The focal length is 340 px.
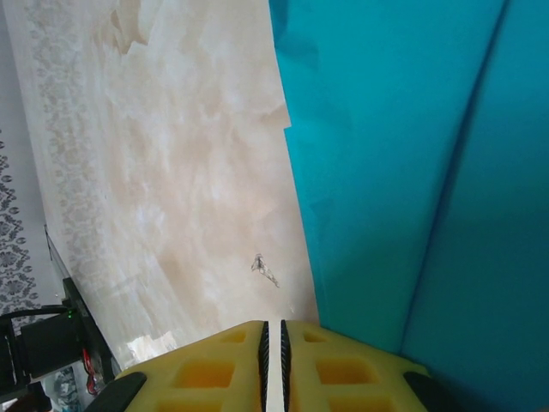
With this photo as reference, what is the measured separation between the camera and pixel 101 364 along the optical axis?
35.8 cm

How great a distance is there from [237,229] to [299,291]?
0.031m

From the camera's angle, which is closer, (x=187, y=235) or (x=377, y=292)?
(x=377, y=292)

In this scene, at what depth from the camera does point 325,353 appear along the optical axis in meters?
0.071

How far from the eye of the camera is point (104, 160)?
8.84 inches

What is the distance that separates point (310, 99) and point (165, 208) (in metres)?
0.107

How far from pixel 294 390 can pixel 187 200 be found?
0.304 feet

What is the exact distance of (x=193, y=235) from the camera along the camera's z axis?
139 mm

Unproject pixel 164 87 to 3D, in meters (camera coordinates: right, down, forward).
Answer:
(-0.044, -0.049, 0.134)

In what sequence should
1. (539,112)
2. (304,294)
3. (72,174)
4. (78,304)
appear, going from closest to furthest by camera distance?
(539,112) < (304,294) < (72,174) < (78,304)

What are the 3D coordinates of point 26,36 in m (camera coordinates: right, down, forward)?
(-0.284, -0.198, 0.382)

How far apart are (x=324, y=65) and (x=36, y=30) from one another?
388mm

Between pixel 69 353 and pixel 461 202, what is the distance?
470mm

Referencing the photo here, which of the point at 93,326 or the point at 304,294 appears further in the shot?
the point at 93,326

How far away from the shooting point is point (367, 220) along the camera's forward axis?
66 millimetres

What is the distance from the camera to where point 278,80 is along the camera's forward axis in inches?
3.31

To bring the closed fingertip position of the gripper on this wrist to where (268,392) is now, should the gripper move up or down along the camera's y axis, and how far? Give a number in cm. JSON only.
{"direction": "down", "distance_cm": 2.8}

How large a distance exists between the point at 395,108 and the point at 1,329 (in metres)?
0.477

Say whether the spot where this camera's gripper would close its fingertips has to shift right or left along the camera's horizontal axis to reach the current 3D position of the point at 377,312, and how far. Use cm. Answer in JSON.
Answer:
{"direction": "right", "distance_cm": 2.0}

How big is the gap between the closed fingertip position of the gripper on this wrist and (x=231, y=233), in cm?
3.8

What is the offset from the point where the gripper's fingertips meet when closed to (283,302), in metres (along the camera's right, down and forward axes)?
(0.002, -0.008, 0.007)

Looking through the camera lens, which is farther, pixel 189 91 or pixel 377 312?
pixel 189 91

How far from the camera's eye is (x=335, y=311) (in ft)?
0.256

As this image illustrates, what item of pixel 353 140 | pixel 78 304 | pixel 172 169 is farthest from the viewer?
pixel 78 304

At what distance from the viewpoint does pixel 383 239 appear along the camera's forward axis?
64 mm

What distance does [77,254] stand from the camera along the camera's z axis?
0.393m

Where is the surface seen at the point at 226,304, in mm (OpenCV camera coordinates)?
(-18, 36, 128)
